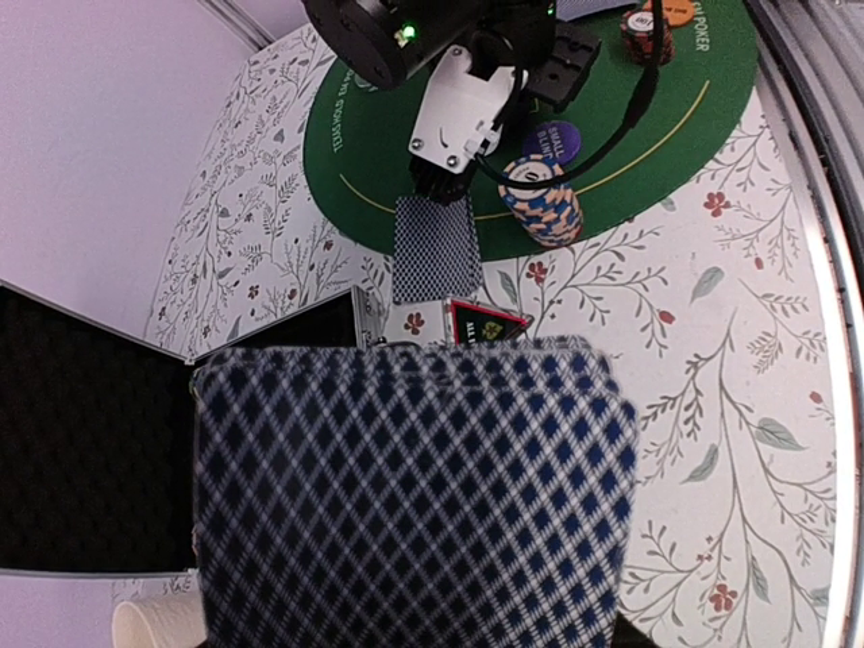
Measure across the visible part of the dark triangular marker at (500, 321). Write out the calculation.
Actual size ≈ 5.2 cm
Edges: (452, 321), (527, 321)
Size in pixels = 527 - 452 = 75 px
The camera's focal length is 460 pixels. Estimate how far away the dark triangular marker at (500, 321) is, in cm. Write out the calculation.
Depth = focal length × actual size / size in pixels = 460 × 5.2 / 75 = 31.9 cm
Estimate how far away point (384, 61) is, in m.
0.162
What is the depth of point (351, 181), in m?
0.419
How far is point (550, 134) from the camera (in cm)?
32.4
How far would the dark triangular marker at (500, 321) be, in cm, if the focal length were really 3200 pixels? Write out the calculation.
Depth = focal length × actual size / size in pixels = 3200 × 5.2 / 75 = 221.9 cm
